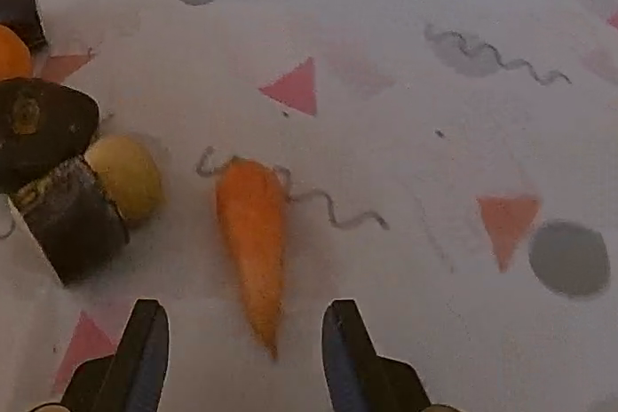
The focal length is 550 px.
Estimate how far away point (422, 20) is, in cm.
23.1
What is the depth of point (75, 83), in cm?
22.1
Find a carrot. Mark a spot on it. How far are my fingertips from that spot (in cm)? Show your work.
Where the fingertips would meet: at (248, 318), depth ~ 12.9 cm
Carrot: at (248, 192), depth ~ 15.9 cm
Forward = object depth - fingertip depth = 15.9 - 12.9 = 3.0 cm
Right of the fingertips ~ 0.0 cm
Down from the fingertips ~ -3.0 cm
Straight-line distance = sqrt(forward**2 + right**2 + down**2) = sqrt(3.0**2 + 0.0**2 + (-3.0)**2) = 4.2 cm
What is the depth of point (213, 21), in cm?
23.9
